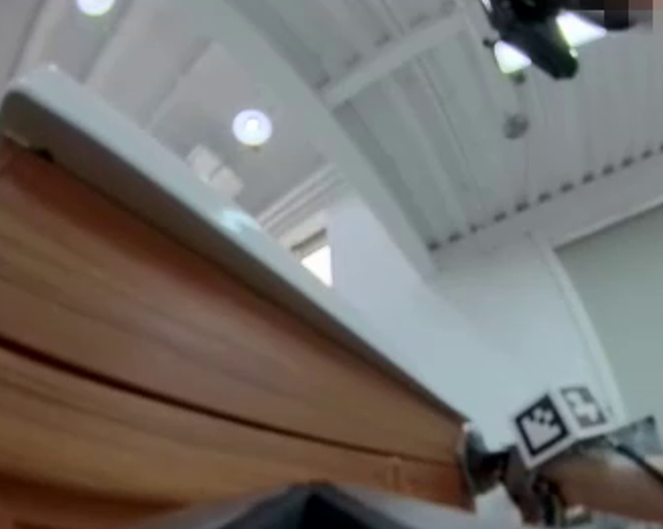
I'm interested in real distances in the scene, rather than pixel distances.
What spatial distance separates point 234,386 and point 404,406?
199mm

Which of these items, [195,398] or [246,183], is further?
[246,183]

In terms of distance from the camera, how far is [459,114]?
2.181 meters

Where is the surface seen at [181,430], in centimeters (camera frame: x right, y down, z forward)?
(-5.4, 5.9, 9.1)

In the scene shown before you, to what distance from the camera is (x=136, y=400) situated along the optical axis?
83 mm

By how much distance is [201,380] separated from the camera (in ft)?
0.357

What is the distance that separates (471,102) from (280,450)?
2.586 m

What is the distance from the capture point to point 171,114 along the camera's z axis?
506.9 cm

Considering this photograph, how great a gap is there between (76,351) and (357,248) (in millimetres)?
4052

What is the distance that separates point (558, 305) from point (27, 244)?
9.713 ft

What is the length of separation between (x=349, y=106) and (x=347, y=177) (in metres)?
0.498

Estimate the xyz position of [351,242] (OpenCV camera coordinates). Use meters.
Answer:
(0.277, -0.308, 4.220)

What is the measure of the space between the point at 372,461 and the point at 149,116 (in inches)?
268.33

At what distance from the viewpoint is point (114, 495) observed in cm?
6.1

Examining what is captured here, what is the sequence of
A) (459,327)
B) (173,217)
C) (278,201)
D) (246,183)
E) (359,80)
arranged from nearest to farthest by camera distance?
1. (173,217)
2. (359,80)
3. (459,327)
4. (278,201)
5. (246,183)

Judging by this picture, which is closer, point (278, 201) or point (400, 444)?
point (400, 444)

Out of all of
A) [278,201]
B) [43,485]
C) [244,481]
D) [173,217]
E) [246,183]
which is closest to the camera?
[43,485]

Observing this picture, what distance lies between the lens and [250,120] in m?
4.450

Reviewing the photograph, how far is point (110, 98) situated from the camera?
478.0 cm

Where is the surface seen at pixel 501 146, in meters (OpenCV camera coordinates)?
(1.380, -1.000, 2.366)

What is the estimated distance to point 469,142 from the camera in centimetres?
234.8

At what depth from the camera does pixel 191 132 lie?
5.349m

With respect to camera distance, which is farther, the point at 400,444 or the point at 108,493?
the point at 400,444
